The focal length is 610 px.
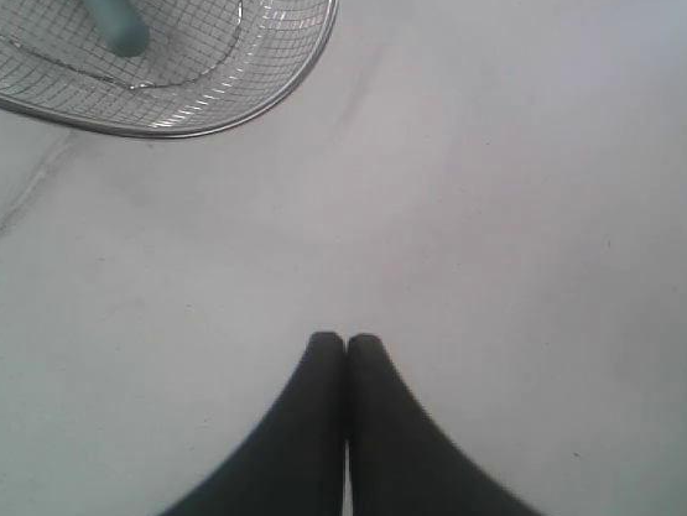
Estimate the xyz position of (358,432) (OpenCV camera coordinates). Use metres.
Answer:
(0.002, 0.025, 0.090)

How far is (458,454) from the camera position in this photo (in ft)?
0.255

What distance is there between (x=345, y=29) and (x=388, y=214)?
12.6 centimetres

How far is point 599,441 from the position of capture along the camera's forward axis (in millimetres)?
428

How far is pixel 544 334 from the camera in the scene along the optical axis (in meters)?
0.421

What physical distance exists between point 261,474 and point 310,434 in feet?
0.035

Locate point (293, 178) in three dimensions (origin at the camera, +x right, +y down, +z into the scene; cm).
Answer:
(-3.1, -5.0, 38.1)

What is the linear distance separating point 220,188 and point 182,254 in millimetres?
45

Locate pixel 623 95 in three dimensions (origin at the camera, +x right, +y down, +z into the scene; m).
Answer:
(0.208, -0.121, 0.450)

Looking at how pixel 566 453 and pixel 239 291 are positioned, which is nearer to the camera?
pixel 239 291

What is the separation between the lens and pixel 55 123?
28.4 centimetres

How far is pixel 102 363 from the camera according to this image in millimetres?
345

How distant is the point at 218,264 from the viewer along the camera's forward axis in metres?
0.366

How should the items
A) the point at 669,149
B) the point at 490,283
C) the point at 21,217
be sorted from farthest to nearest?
the point at 669,149 > the point at 490,283 > the point at 21,217

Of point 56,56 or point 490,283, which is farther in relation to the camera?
point 490,283

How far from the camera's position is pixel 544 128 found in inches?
16.96

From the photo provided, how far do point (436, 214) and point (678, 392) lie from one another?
0.221 metres

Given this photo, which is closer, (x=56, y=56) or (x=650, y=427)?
(x=56, y=56)

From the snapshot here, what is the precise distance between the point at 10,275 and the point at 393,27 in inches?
10.97

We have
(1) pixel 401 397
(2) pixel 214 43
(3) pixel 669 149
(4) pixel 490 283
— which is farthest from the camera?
(3) pixel 669 149

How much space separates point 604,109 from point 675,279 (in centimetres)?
13.4

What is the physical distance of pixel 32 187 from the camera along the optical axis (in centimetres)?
34.0

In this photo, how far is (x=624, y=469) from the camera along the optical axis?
0.432 m
